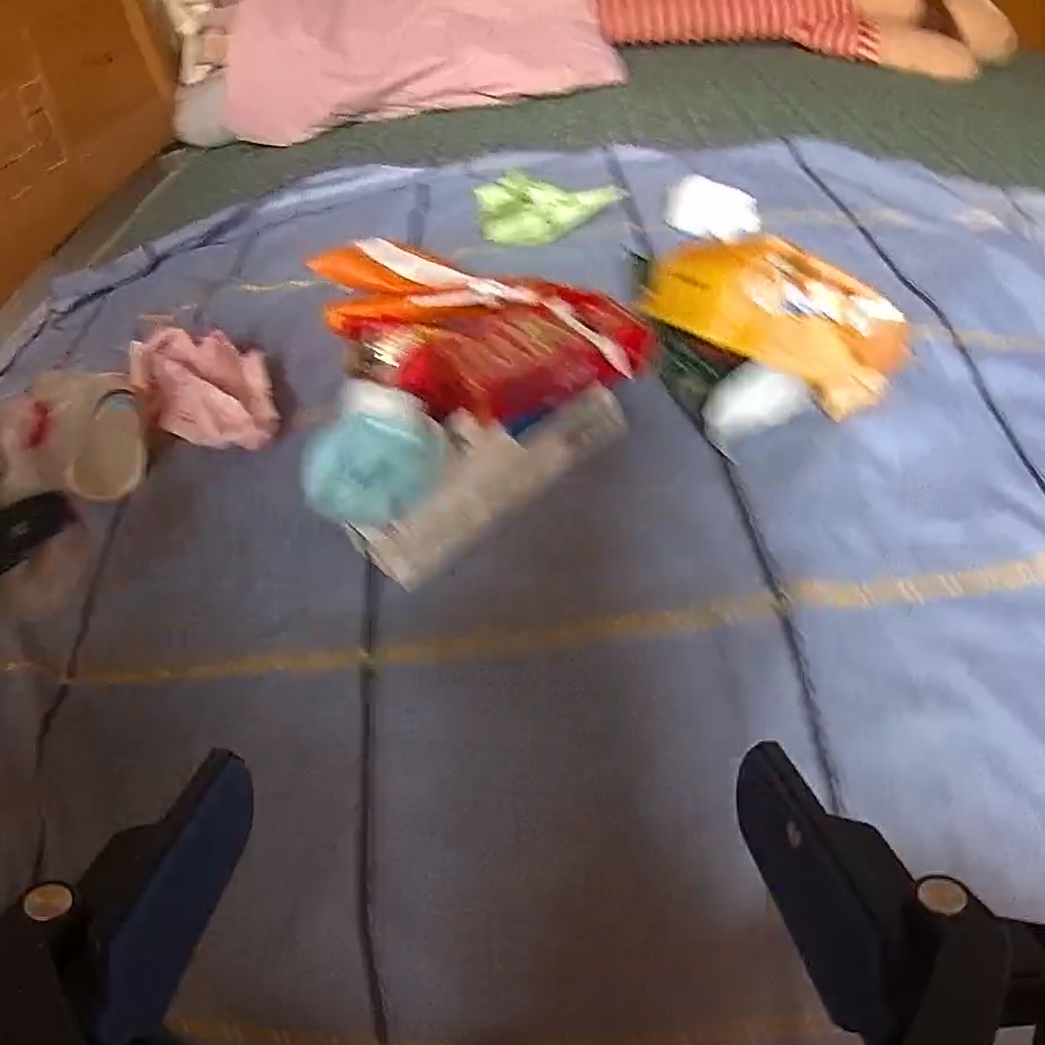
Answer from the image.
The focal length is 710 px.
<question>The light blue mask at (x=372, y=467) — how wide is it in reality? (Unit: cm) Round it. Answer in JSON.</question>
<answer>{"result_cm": 6}</answer>
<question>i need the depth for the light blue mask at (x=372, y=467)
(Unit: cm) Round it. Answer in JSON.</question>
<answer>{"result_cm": 28}</answer>
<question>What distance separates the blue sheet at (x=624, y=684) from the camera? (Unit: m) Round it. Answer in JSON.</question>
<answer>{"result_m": 0.26}</answer>
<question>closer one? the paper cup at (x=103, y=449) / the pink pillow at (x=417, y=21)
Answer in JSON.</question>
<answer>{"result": "paper cup"}</answer>
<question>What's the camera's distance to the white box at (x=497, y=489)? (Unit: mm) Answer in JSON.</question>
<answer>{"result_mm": 312}</answer>
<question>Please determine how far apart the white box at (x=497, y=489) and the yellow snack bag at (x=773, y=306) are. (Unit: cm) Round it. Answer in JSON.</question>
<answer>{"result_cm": 15}</answer>
